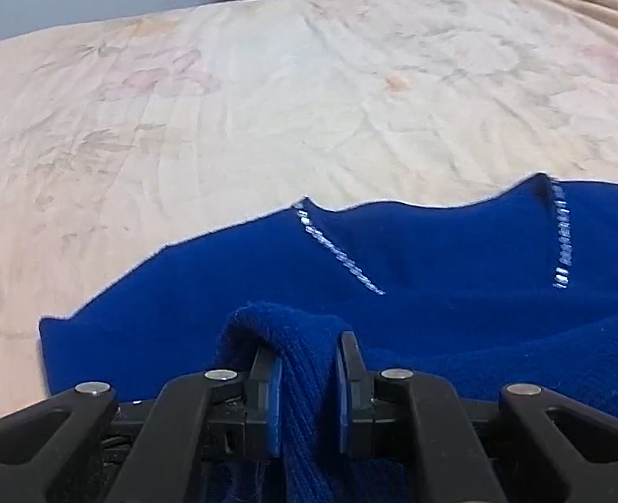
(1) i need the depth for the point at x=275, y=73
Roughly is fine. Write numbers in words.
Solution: Five hundred three millimetres.
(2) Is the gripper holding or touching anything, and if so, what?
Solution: The gripper is pinching a fold of blue knitted fabric between its two fingers.
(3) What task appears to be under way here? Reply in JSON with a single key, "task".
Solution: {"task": "folding or arranging a blue garment on a bed"}
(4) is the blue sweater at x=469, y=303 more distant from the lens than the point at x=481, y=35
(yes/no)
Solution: No.
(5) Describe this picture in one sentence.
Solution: A black two-fingered gripper grasps a blue knitted garment with sparkly trim, which lies on a pale sheet with a faded floral pattern.
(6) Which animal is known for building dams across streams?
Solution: The beaver
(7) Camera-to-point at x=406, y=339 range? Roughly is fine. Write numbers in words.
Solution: Two hundred ninety-five millimetres.
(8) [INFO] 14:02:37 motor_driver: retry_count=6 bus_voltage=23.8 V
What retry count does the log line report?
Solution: 6 retries
